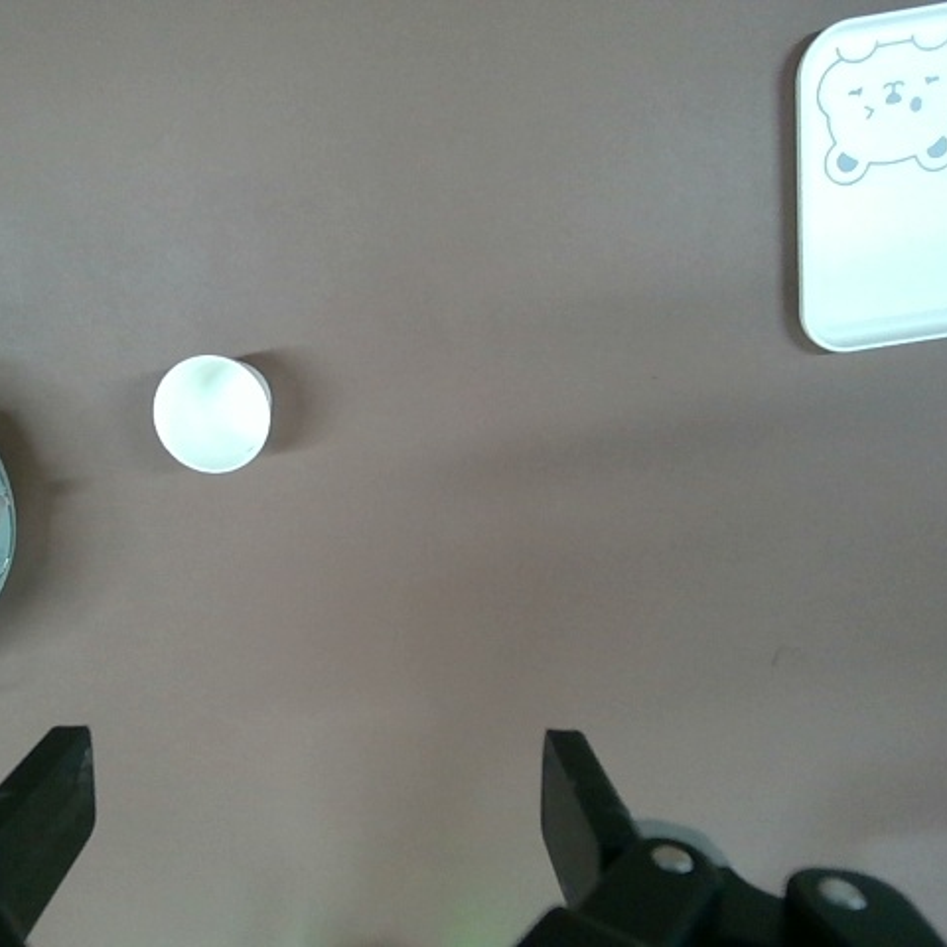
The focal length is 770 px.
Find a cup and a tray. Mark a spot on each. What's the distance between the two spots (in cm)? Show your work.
Cup: at (212, 403), depth ≈ 50.8 cm
Tray: at (892, 83), depth ≈ 52.1 cm
Difference across the image ≈ 51.4 cm
Depth difference = 52.1 - 50.8 = 1.3 cm
Straight-line distance = √(difference across the image² + depth difference²) = √(51.4² + 1.3²) = 51.4 cm
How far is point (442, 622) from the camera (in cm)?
62.2
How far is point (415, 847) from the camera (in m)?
0.67
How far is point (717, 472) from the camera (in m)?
0.59
